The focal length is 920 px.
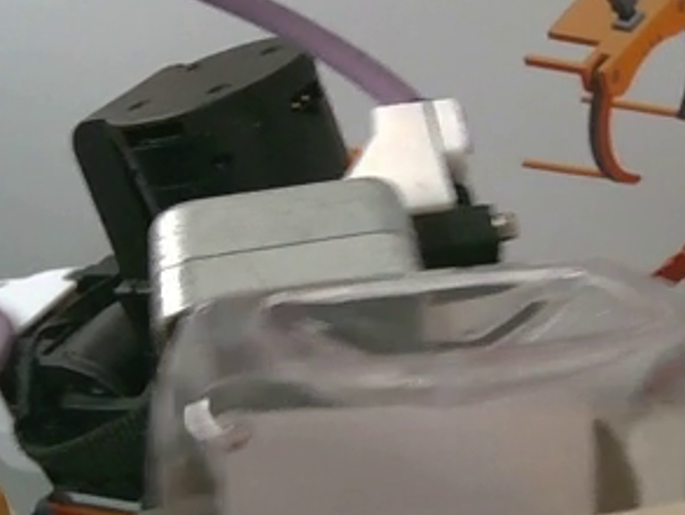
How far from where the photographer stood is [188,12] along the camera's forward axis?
2.090 ft

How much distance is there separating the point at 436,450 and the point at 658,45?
66.6cm

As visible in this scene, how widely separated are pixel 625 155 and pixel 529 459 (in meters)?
0.676

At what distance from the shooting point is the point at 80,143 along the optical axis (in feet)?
0.821

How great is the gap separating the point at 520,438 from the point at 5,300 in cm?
29.2

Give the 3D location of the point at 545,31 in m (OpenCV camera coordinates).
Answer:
(0.153, -0.169, 0.675)

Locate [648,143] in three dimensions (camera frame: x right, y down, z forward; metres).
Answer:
(0.247, -0.091, 0.726)

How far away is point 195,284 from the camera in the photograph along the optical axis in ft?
0.468

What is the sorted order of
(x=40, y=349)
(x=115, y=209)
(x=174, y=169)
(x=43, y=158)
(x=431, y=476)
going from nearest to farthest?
(x=431, y=476)
(x=174, y=169)
(x=115, y=209)
(x=40, y=349)
(x=43, y=158)

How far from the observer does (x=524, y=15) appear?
66.8cm

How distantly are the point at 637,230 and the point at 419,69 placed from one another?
0.779 ft

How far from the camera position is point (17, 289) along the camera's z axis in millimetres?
355

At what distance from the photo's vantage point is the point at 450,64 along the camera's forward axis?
67.8cm

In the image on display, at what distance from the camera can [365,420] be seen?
9.4 centimetres

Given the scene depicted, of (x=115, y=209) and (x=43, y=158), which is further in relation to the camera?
(x=43, y=158)

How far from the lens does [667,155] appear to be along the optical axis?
2.404 ft

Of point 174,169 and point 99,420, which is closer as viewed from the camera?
point 174,169

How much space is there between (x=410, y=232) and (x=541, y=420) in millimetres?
57

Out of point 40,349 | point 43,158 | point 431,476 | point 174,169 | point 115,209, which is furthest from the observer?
point 43,158

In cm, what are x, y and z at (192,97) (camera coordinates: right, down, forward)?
(-3.7, -4.0, 22.7)

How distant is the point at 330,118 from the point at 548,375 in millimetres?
149

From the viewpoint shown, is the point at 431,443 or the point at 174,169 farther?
the point at 174,169

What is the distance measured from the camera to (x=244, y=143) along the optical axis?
0.220 m
